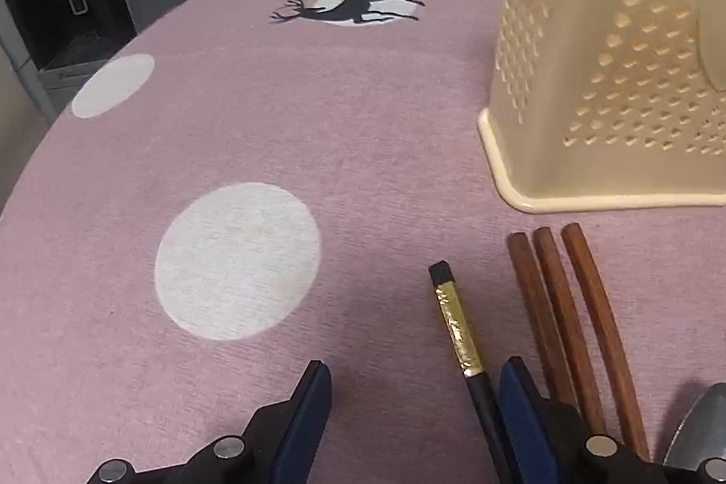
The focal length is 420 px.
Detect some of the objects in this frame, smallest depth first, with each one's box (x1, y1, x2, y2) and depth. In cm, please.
brown wooden chopstick: [534, 227, 606, 435]; 13.5 cm
brown wooden chopstick: [506, 232, 577, 405]; 13.6 cm

